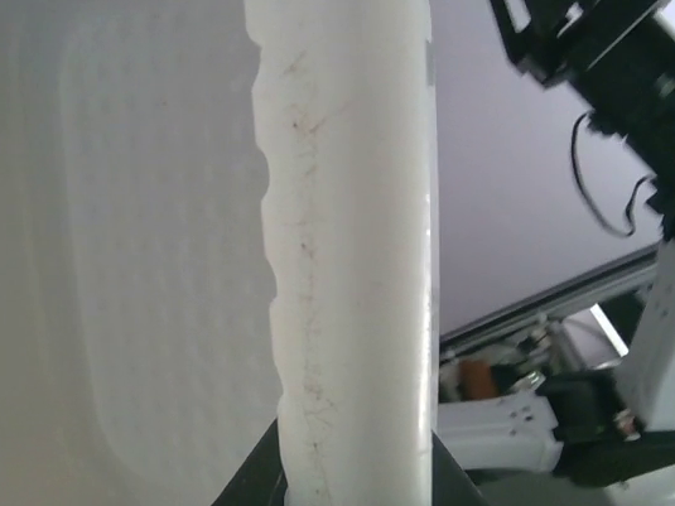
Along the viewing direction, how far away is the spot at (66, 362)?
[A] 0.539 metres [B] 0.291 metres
B
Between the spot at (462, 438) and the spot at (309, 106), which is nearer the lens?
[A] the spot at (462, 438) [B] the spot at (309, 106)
B
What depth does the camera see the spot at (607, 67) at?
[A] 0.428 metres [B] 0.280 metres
B
